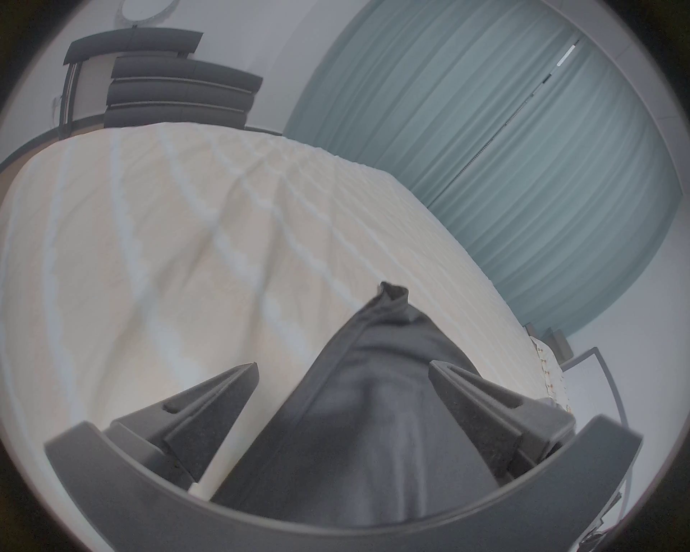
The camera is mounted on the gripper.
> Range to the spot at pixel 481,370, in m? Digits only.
0.260
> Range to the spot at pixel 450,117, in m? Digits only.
0.912
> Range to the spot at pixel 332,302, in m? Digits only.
0.171
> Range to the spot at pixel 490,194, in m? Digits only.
0.993
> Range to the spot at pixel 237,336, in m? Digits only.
0.106
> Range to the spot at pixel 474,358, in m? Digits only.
0.268
